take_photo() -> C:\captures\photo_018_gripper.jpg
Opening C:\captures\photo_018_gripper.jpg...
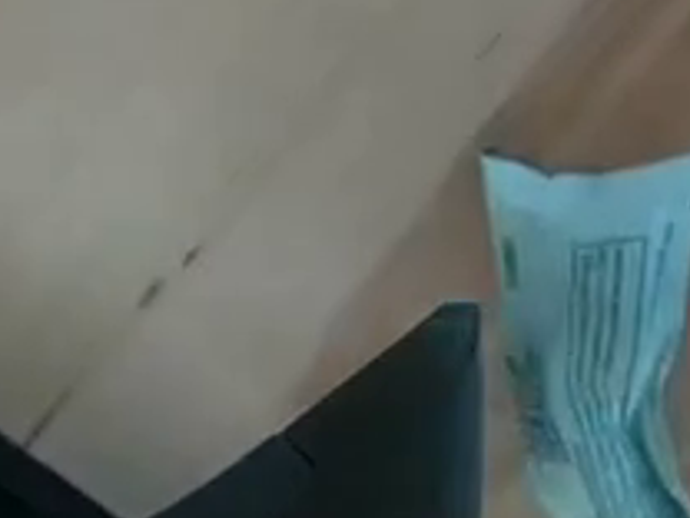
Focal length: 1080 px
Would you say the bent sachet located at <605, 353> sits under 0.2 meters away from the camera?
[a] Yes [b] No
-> [a]
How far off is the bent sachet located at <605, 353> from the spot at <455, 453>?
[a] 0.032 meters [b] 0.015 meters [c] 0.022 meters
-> [a]
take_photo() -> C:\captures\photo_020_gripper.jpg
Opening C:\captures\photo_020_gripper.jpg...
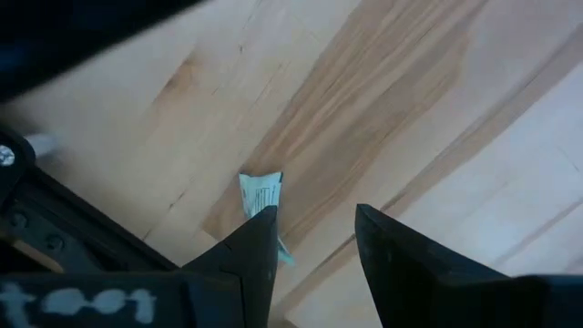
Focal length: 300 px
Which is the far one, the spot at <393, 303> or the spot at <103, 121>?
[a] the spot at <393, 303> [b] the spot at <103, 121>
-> [b]
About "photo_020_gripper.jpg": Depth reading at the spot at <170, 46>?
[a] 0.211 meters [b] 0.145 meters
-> [b]
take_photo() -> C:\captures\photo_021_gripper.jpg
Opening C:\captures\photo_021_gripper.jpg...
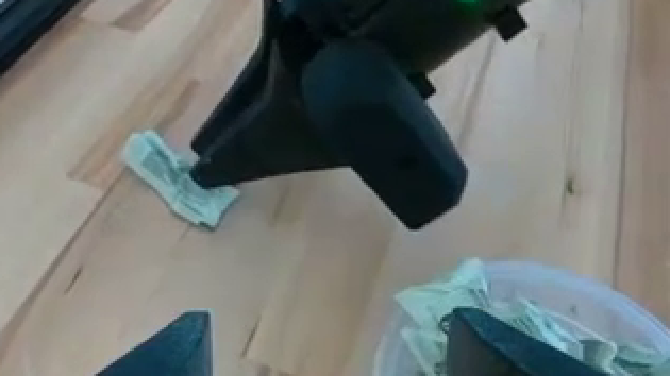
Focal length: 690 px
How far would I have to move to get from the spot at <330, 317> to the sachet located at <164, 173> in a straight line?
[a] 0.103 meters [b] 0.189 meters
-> [a]
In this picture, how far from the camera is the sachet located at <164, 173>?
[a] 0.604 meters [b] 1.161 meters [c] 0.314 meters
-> [c]
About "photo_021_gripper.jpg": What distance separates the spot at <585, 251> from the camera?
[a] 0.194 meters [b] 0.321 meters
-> [b]
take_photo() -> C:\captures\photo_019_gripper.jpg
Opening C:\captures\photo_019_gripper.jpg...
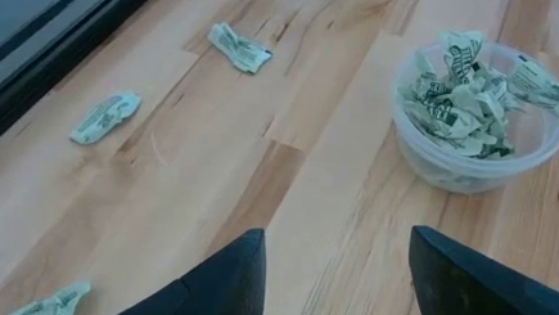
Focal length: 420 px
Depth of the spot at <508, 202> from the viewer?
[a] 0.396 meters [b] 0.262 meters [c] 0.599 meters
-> [b]
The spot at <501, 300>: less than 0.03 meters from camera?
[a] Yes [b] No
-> [b]
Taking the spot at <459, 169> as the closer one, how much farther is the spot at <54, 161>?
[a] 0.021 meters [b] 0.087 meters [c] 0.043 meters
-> [b]
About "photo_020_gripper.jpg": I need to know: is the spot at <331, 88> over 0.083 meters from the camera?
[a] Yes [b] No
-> [a]
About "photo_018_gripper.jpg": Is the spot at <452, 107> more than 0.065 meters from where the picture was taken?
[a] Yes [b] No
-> [a]
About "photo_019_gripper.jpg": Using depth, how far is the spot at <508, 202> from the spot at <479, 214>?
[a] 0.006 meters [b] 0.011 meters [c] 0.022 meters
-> [c]
